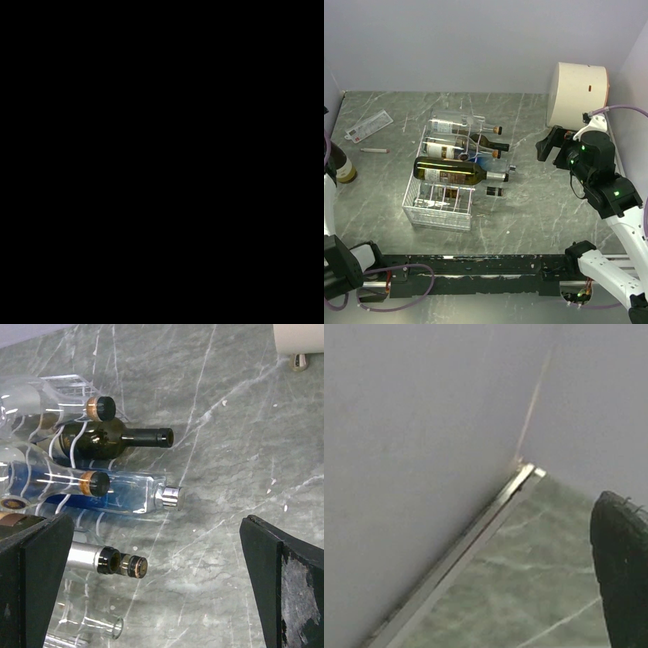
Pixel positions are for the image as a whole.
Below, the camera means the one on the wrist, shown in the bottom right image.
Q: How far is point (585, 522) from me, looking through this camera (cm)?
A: About 61.5 centimetres.
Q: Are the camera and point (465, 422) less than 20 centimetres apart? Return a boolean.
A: False
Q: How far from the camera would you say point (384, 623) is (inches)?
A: About 20.4 inches.
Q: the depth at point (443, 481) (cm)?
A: About 48.3 centimetres.
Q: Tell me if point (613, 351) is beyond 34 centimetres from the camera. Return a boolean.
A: True
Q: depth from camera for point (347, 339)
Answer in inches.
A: About 10.3 inches.
